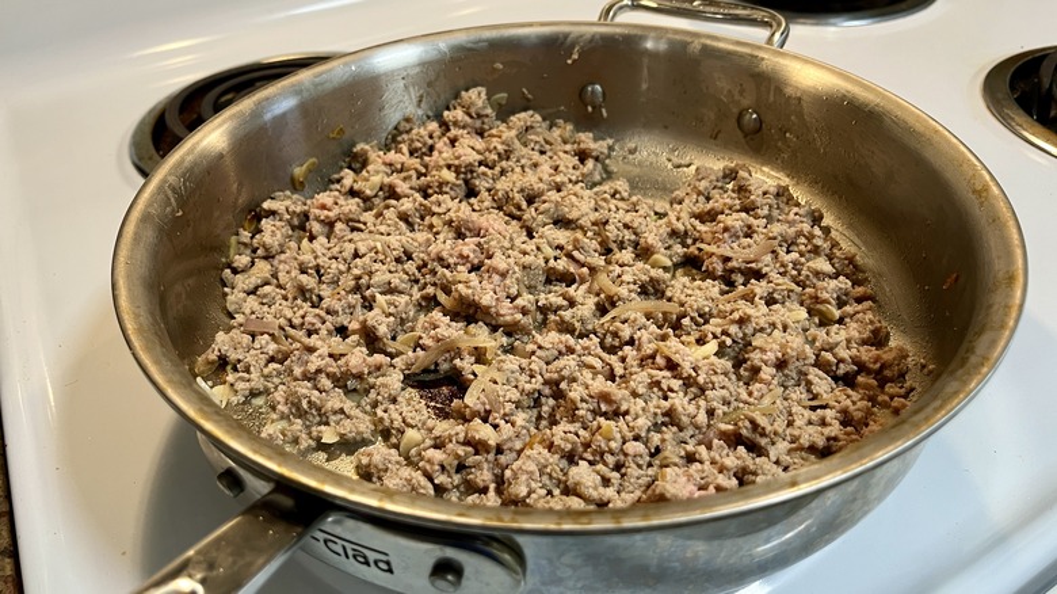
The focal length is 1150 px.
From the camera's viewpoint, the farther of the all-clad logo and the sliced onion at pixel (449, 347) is the sliced onion.
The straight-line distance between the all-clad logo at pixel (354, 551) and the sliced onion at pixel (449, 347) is 10.5 cm.
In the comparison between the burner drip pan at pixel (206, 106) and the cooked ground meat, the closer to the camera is the cooked ground meat.
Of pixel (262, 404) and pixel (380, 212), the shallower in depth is pixel (262, 404).
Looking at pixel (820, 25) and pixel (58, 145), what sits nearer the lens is pixel (58, 145).
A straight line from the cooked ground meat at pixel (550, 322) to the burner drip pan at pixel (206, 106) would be 18.4 cm long.
